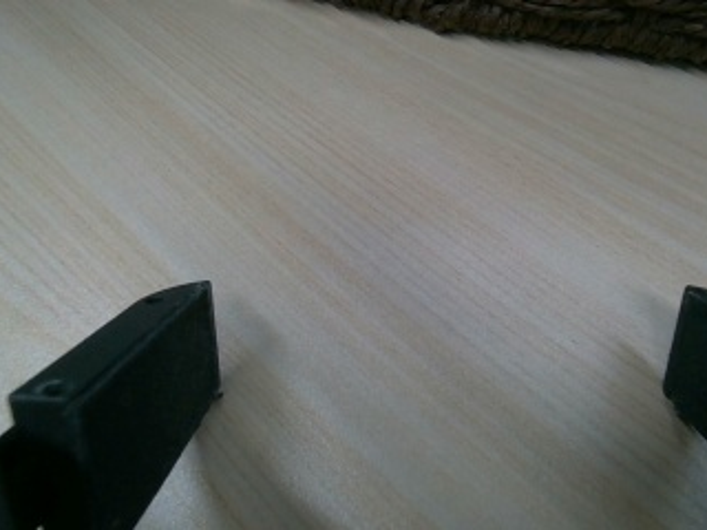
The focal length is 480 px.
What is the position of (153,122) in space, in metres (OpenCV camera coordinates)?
(-0.054, -0.039, 0.135)

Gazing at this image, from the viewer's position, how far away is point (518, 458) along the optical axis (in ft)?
0.29

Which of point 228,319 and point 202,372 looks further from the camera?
point 228,319

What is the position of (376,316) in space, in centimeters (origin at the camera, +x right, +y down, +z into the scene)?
(0.5, 1.1, 10.4)

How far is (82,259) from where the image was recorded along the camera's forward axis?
0.12m

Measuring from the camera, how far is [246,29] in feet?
0.50

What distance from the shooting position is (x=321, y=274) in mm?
109

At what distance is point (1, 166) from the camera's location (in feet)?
0.43

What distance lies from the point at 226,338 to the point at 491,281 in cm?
5.9

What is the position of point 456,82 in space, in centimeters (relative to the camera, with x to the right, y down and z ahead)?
(3.0, -5.2, 13.5)

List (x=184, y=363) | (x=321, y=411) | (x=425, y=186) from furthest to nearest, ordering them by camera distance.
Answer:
(x=425, y=186) → (x=321, y=411) → (x=184, y=363)

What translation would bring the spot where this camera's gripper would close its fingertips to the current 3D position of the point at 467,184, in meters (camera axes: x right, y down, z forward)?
(0.010, -0.027, 0.007)

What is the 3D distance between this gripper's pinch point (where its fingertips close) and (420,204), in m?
0.02

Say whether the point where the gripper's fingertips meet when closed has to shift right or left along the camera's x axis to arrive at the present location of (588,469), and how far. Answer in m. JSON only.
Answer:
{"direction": "right", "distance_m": 0.026}

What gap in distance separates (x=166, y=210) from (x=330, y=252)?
1.66 inches

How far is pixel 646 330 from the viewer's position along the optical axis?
9.7cm

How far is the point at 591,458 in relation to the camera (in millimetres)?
87

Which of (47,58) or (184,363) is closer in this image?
(184,363)

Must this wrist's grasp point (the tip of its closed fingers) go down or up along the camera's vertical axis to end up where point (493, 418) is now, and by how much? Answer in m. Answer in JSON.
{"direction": "down", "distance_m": 0.024}

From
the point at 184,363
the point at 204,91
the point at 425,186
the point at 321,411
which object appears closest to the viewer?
the point at 184,363

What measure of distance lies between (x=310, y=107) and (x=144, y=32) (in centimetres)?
6.3

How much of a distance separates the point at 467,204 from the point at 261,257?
0.05 meters

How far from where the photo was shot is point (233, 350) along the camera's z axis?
103mm

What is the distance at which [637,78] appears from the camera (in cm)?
13.2

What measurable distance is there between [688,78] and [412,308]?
0.11m

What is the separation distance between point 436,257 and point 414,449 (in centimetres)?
4.2

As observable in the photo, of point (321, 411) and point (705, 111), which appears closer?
point (321, 411)
